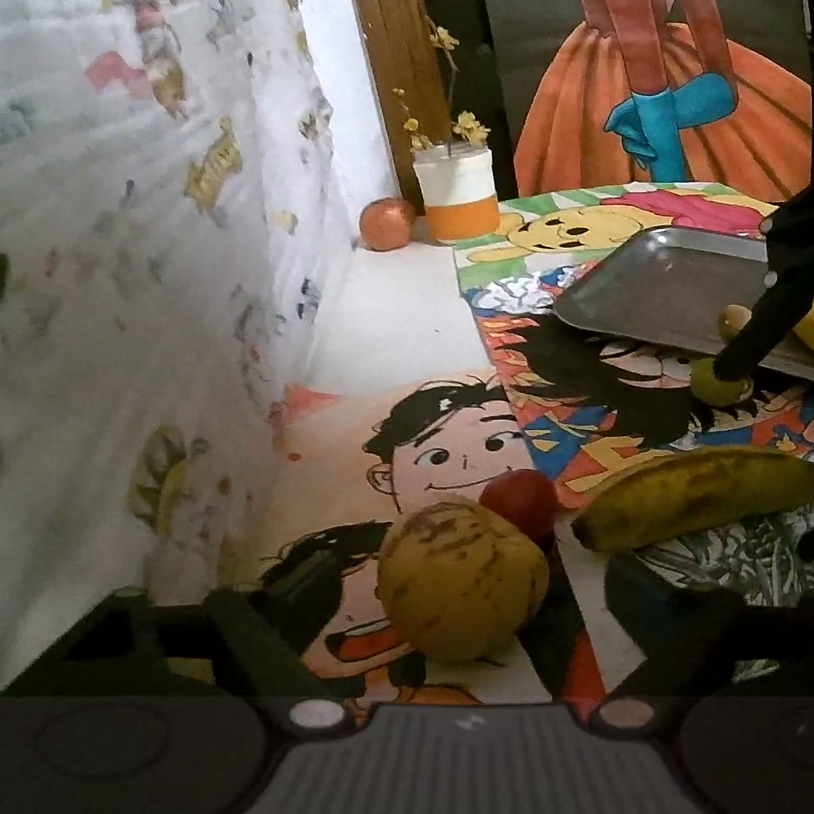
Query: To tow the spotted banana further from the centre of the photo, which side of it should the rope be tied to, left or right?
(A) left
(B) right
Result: B
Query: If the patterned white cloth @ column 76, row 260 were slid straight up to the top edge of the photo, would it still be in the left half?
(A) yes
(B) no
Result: A
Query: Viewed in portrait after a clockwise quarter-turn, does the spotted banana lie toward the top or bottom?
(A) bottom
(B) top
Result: A
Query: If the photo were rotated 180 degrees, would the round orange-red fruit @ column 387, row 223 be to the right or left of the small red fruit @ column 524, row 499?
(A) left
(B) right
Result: B
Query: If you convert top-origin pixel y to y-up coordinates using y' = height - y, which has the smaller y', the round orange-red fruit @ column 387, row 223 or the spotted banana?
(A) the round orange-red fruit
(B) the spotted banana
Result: B
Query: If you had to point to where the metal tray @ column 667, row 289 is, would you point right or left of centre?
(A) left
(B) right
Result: B
